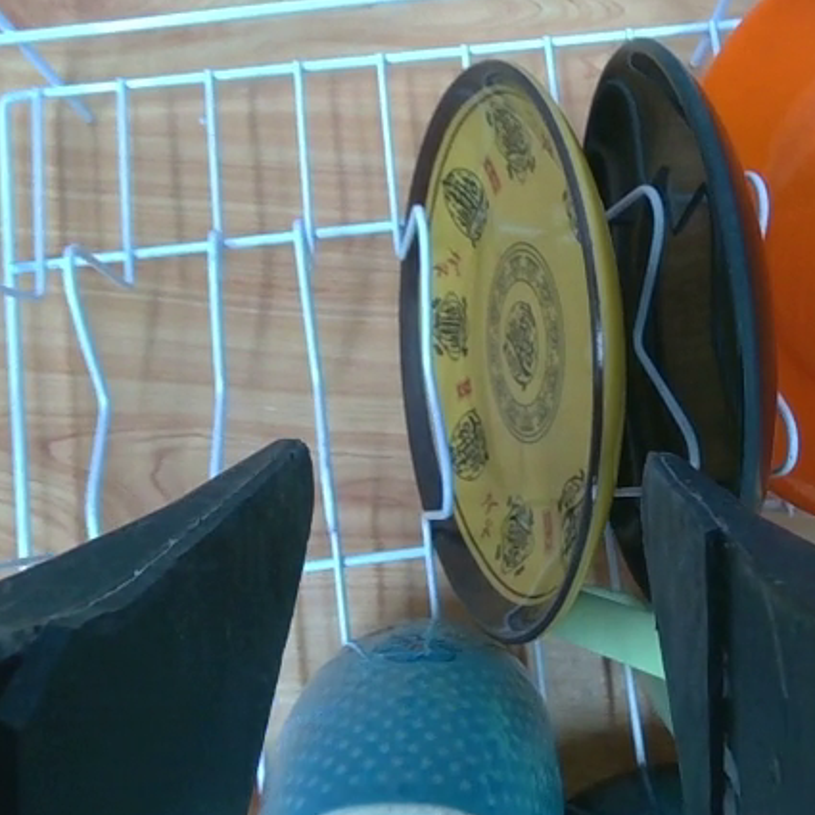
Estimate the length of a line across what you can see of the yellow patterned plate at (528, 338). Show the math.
True span ≈ 13.6 cm
Opposite edges: (503, 62), (542, 631)
Span in the image = sqrt((542 - 503)^2 + (631 - 62)^2) = 570 px
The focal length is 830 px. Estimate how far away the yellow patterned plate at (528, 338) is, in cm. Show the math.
Distance = focal length * true span / span in the image = 830 * 13.6 / 570 = 19.8 cm
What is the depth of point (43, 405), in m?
0.295
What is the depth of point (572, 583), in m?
0.180
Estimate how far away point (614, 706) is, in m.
0.287
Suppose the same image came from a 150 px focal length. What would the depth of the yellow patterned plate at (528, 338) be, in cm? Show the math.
Distance = focal length * true span / span in the image = 150 * 13.6 / 570 = 3.6 cm
